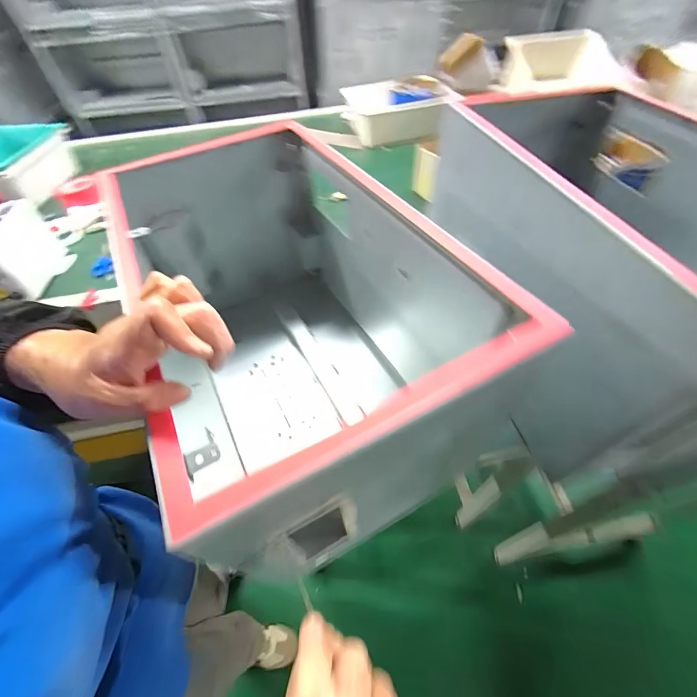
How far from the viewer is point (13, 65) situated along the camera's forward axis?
4.525 feet

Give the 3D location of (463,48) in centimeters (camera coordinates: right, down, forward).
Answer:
(41.6, -108.8, 124.8)

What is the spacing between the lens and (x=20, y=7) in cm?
126.4

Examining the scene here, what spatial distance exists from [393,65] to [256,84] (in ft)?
2.131

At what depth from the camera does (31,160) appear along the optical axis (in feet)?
3.718

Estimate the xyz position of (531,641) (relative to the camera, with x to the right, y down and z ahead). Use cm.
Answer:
(47.2, 75.8, 86.7)

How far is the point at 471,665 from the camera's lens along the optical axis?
2.754 ft

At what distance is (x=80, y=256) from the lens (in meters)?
0.890

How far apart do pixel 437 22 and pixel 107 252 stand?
5.247ft

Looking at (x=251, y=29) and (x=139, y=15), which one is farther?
(x=251, y=29)

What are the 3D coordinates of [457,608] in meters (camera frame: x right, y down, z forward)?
(0.305, 0.733, 0.942)

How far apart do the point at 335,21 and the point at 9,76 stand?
1388 mm

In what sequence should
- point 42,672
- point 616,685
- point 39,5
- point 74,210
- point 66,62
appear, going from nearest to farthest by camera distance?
1. point 42,672
2. point 616,685
3. point 74,210
4. point 39,5
5. point 66,62

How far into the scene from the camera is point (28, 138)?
3.711ft

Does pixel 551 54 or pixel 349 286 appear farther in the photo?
pixel 551 54

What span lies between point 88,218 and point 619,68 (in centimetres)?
156.5

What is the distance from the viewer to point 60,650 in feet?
0.576

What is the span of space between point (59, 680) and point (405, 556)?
3.502 feet

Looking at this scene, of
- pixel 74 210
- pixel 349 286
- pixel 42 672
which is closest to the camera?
pixel 42 672

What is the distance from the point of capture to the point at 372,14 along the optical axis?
1458 mm

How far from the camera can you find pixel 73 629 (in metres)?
0.186

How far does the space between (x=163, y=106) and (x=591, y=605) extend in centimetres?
243.0
